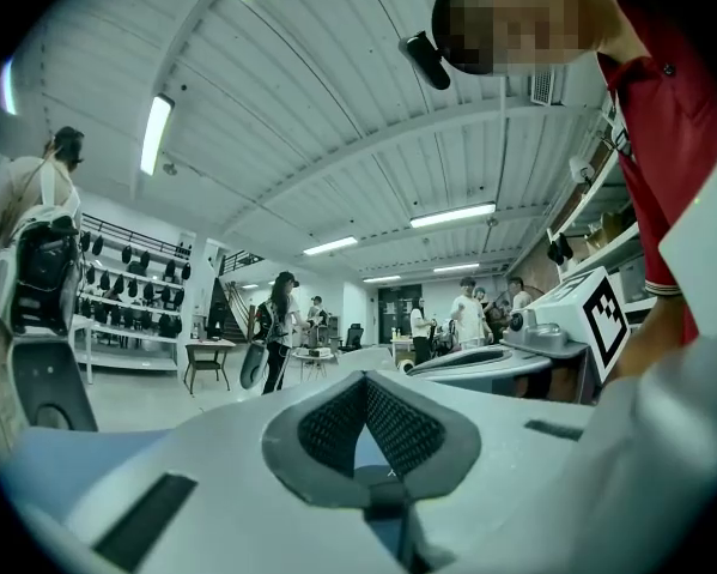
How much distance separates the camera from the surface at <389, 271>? Roughly 5.3 metres
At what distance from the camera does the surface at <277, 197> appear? Roughly 2.3 metres
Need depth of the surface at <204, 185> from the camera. Roughly 2.0 metres
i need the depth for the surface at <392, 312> Roughly 5.6 metres
